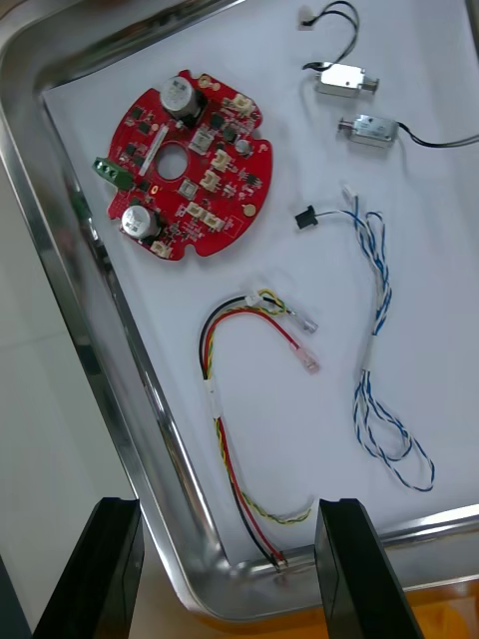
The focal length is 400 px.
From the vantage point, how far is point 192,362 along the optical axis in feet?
0.753

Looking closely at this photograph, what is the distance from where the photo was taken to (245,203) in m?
0.197

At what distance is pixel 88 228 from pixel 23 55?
0.087 m

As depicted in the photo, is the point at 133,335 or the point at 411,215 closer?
the point at 411,215

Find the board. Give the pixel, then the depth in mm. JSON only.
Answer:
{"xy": [186, 165], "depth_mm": 207}

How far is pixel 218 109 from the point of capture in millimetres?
195

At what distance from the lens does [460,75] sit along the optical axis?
189 millimetres

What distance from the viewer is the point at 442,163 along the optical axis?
0.645ft

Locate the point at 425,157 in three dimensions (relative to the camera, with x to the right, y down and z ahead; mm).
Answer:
(98, -82, 197)

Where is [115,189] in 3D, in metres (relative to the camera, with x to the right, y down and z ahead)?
(-0.064, -0.072, 0.217)

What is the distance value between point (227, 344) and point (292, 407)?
0.052 m

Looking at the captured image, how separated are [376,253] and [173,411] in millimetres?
146

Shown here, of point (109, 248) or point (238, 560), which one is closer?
point (109, 248)

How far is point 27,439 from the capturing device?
0.256 metres

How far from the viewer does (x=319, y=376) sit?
0.221 meters

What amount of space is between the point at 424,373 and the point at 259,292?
0.100 metres

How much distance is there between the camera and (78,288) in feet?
0.666

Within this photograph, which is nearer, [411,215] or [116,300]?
[411,215]
